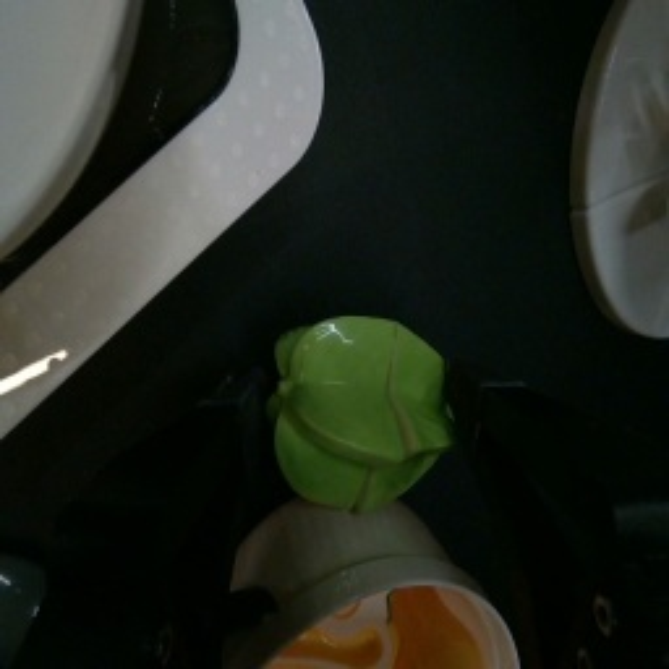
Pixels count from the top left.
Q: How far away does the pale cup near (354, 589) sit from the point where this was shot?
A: 10.9 centimetres, roughly.
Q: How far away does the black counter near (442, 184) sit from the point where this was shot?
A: 15.0 centimetres, roughly.
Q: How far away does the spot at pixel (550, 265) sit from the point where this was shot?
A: 17.3 centimetres, roughly.
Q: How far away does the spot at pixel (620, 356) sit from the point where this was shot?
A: 19.6 centimetres, roughly.
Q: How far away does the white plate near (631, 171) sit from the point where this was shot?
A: 16.4 centimetres, roughly.
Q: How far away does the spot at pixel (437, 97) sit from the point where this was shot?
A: 14.4 centimetres, roughly.
